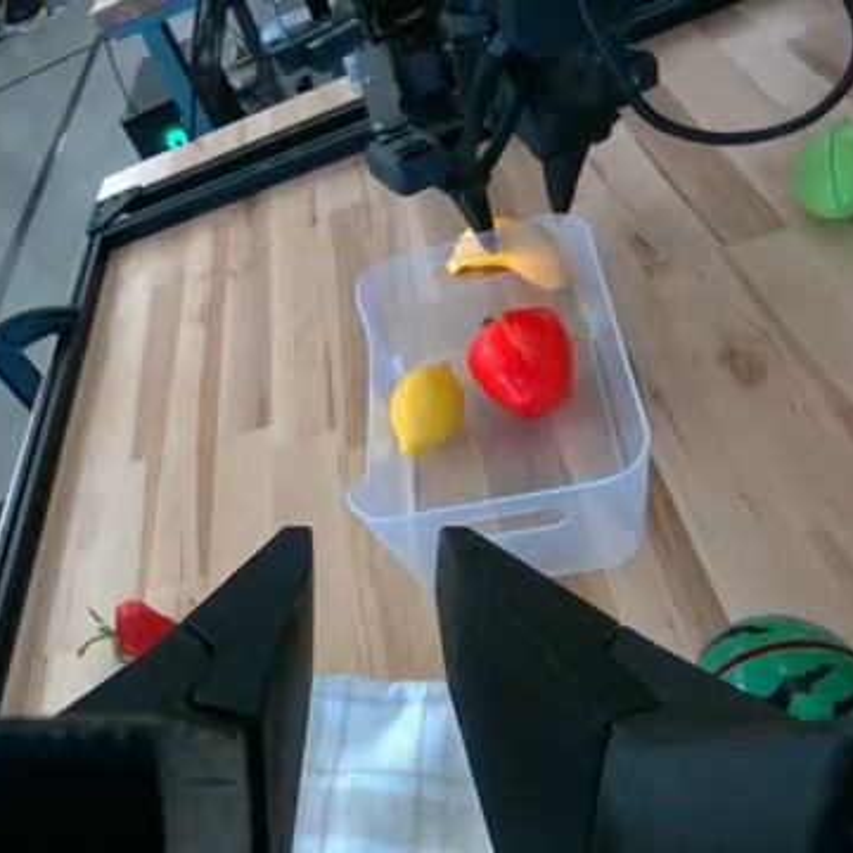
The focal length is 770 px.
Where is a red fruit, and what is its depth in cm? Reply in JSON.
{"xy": [520, 358], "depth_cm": 44.1}
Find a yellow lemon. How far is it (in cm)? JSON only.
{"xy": [430, 408], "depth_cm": 46.7}
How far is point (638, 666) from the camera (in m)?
0.066
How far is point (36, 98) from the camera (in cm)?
480.7
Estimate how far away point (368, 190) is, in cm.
71.5
